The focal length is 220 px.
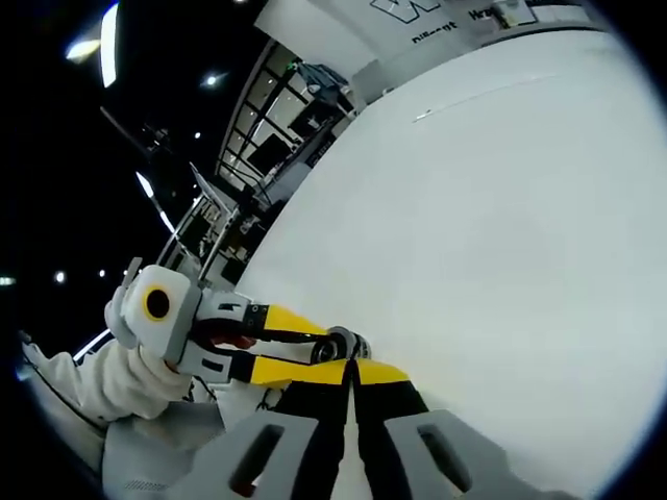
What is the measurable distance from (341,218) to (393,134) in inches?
8.38

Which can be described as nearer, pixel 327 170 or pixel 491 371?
pixel 491 371

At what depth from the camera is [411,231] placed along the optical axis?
178 mm

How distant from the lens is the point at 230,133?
3.915m

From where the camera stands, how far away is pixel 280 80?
2713 millimetres

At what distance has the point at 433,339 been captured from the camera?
0.111 metres

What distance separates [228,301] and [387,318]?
0.420 ft

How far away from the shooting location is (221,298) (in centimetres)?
16.4

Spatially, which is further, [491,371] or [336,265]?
[336,265]

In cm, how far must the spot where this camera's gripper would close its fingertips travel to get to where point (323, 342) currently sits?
2.4

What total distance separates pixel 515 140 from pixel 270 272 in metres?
0.407

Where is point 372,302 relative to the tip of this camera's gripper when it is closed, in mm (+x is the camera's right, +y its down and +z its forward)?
(17, -26, 38)

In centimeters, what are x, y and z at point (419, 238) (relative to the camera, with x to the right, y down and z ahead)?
(5.9, -1.4, 16.6)

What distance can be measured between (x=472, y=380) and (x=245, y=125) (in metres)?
5.156

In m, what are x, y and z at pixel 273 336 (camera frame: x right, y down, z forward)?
(-0.055, 0.063, 0.156)

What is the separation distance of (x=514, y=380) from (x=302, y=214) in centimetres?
44.8

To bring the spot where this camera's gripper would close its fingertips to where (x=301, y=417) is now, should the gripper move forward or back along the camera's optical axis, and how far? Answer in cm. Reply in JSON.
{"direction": "back", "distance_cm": 7.0}

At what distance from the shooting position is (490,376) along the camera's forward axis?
0.244ft

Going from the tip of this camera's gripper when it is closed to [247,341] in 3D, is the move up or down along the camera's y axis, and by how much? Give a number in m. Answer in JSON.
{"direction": "down", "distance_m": 0.023}

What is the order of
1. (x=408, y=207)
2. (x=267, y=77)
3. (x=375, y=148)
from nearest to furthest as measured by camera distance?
(x=408, y=207) < (x=375, y=148) < (x=267, y=77)

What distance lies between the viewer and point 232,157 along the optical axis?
4.577 meters

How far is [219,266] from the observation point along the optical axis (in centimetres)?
351.1

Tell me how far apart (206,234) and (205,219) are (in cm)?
26.6

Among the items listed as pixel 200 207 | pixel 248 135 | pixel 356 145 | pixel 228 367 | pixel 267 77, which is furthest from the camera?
pixel 200 207

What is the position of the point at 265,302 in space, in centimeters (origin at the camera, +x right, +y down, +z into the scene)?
(-12.4, 7.3, 32.1)

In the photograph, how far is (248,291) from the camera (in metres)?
0.428

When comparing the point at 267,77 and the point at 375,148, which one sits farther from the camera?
the point at 267,77
